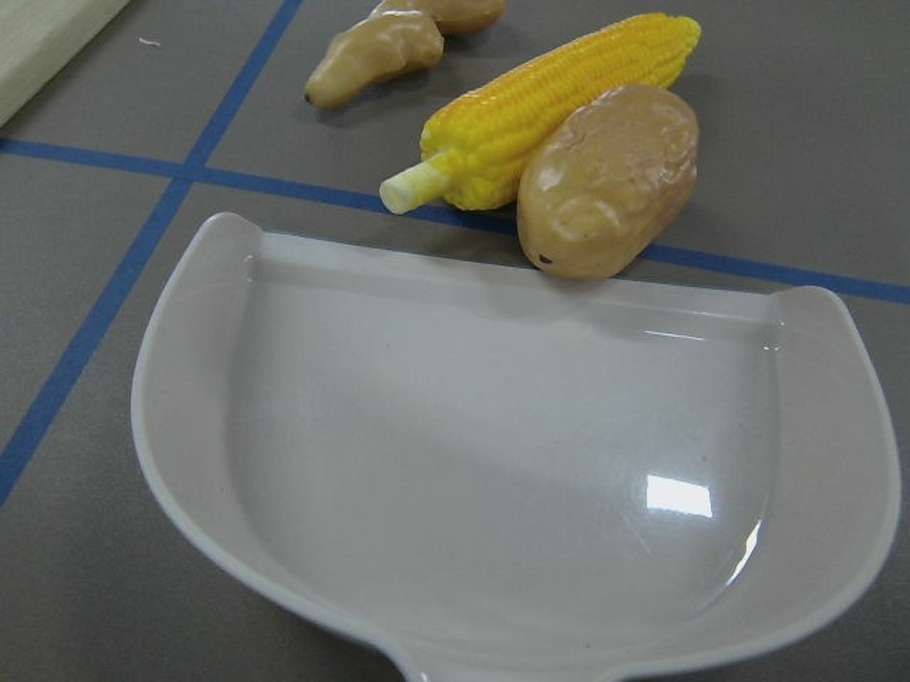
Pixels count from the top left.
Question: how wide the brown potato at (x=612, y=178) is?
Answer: 55 mm

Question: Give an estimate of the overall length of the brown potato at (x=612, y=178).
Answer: 87 mm

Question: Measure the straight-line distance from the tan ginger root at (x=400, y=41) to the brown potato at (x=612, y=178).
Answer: 152 mm

